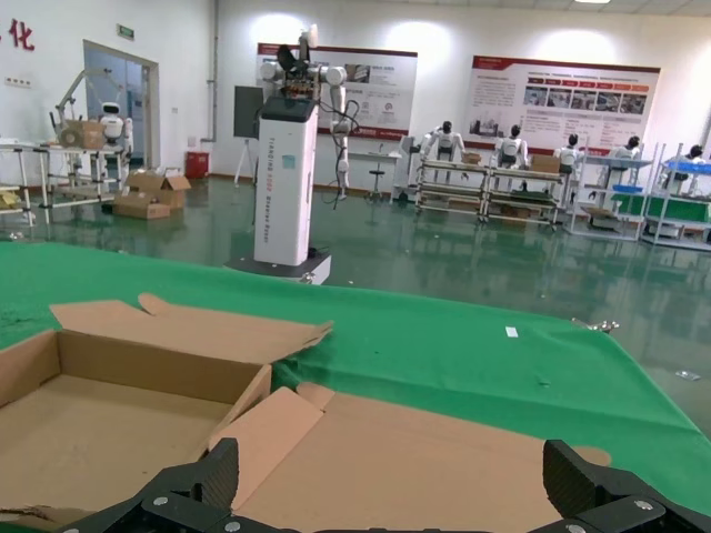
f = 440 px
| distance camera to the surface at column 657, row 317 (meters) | 3.1 |
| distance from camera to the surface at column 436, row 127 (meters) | 6.3 |
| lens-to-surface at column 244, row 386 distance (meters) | 0.5 |
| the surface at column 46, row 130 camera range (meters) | 4.9 |
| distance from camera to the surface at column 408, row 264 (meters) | 3.8 |
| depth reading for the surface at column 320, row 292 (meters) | 0.8 |
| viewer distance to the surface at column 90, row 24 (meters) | 5.1 |
